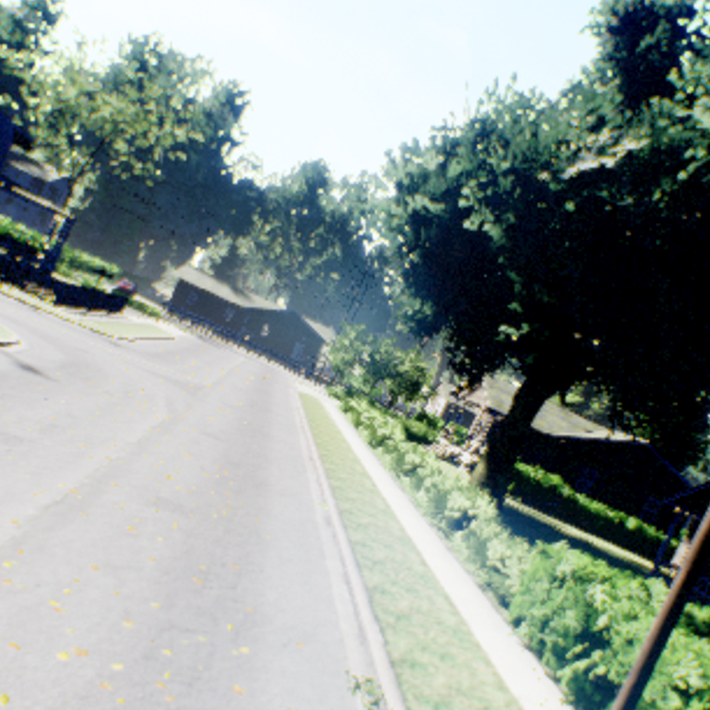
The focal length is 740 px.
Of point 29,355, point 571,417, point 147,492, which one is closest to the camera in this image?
point 147,492

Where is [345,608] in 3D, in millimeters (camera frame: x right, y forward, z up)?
(-131, 10419, -3674)

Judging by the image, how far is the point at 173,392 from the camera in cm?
2443

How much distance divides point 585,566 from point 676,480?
39.9 metres

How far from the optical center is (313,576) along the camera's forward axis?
37.0 ft

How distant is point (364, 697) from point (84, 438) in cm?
780

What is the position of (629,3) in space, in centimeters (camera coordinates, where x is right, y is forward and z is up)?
(1031, 2898, 1300)

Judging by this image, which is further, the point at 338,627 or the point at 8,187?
the point at 8,187

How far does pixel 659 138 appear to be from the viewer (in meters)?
23.3

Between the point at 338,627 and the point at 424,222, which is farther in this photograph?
the point at 424,222

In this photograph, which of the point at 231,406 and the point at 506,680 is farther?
the point at 231,406

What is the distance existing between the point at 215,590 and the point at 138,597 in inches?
52.5

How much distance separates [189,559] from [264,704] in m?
3.24

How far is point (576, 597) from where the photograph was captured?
37.1ft

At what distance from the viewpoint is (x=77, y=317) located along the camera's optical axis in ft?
111

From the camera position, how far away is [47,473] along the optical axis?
10.5m

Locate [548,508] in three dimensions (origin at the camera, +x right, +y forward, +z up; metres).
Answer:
(11.61, 43.88, -9.36)

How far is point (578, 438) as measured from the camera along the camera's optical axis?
47276 millimetres

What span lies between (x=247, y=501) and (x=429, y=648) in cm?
538

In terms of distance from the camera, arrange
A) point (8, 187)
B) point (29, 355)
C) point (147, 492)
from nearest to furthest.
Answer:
point (147, 492) → point (29, 355) → point (8, 187)

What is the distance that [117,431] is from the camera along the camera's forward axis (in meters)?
15.1

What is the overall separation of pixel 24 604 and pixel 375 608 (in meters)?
5.42

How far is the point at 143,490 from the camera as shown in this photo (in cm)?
1182
